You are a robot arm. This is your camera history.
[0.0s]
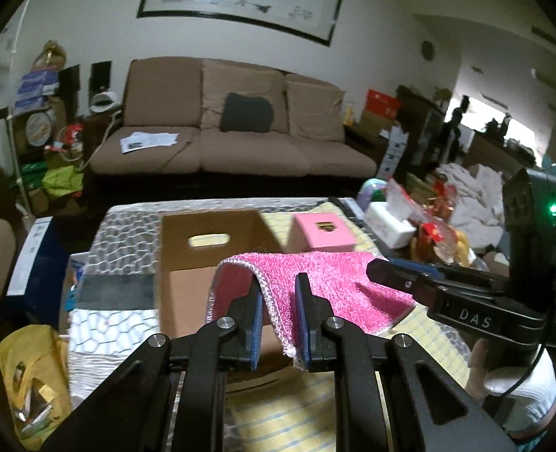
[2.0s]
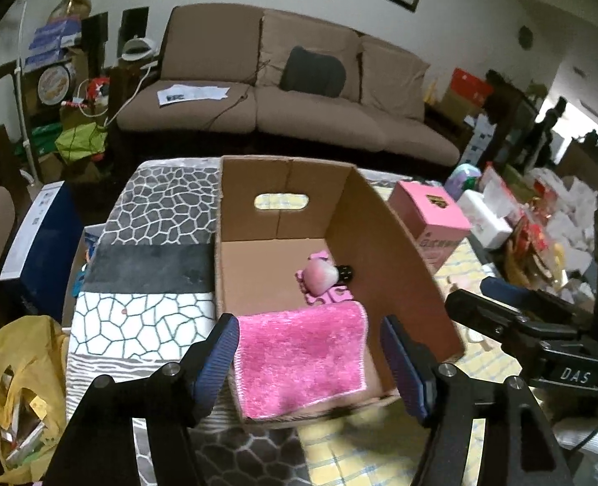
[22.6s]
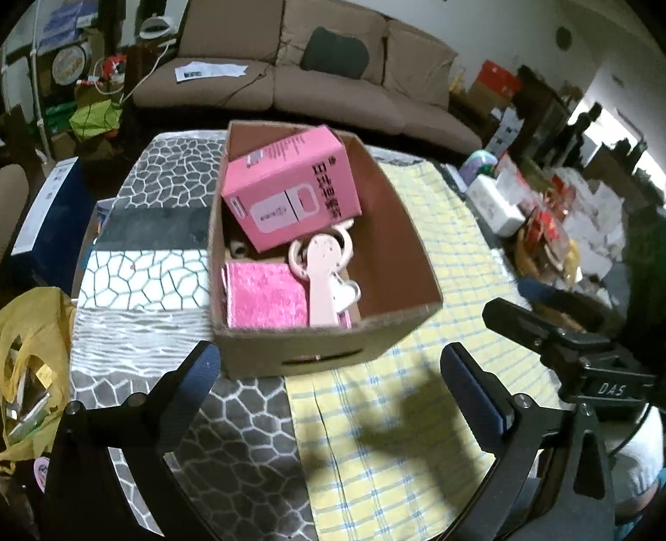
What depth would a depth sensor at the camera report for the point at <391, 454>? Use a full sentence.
The point at <391, 454> appears at a camera distance of 0.26 meters.

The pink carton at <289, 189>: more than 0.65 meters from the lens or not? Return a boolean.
False

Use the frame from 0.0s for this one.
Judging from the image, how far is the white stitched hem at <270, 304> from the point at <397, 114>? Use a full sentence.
The actual distance between the white stitched hem at <270, 304> and the point at <397, 114> is close to 2.70 meters.

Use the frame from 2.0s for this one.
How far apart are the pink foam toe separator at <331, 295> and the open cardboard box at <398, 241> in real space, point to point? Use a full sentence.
The actual distance between the pink foam toe separator at <331, 295> and the open cardboard box at <398, 241> is close to 0.13 meters.

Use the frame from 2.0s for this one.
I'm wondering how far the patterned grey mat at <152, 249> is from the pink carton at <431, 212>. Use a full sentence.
The distance from the pink carton at <431, 212> to the patterned grey mat at <152, 249> is 0.41 meters.

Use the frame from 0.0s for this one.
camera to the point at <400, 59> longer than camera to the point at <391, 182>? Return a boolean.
True

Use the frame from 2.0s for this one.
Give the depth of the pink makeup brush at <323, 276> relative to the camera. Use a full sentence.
The distance between the lens and the pink makeup brush at <323, 276> is 0.34 meters.

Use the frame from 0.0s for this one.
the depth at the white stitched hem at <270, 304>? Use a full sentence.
The white stitched hem at <270, 304> is at a depth of 0.10 meters.

